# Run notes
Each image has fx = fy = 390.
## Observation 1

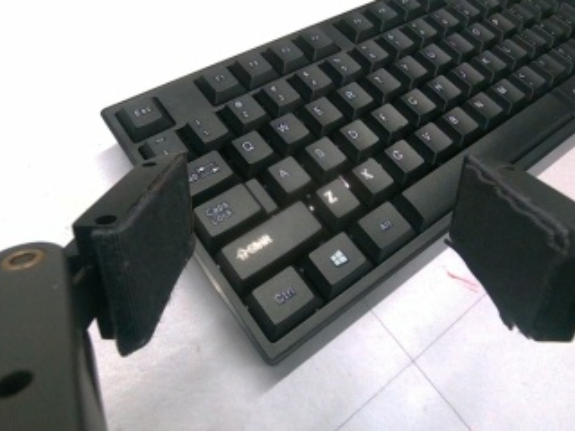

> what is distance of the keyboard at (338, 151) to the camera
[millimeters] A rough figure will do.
161
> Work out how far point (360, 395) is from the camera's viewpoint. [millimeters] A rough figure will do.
132
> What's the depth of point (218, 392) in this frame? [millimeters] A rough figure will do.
130
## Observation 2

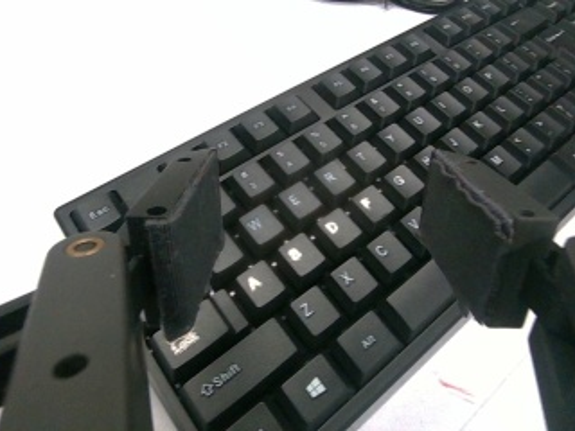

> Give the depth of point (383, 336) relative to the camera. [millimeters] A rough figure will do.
134
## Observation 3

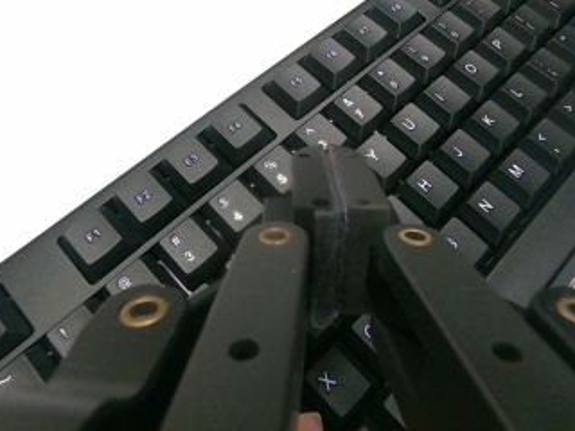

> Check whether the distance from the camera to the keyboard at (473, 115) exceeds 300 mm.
No
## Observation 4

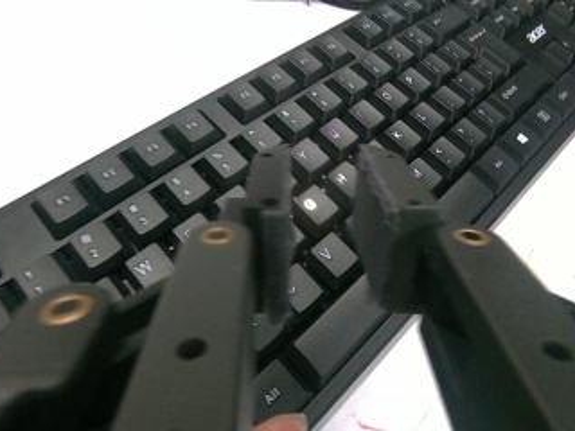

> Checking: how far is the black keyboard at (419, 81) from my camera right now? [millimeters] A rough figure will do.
191
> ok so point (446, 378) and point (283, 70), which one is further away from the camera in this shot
point (283, 70)
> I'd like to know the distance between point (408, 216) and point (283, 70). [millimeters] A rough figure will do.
127
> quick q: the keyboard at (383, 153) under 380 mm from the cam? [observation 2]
Yes
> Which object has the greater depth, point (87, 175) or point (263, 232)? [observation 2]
point (87, 175)
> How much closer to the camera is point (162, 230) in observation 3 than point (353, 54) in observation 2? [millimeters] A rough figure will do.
116
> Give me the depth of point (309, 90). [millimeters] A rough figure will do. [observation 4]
179
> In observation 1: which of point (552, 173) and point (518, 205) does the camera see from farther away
point (552, 173)
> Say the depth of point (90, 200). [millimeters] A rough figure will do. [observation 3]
123
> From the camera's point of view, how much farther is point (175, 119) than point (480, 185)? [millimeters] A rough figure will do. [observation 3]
30
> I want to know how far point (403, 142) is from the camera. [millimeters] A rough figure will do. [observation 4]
171
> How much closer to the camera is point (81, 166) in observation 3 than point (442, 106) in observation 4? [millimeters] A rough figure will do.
38
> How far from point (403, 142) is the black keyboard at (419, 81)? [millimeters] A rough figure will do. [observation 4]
42
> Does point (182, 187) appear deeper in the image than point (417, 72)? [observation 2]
No
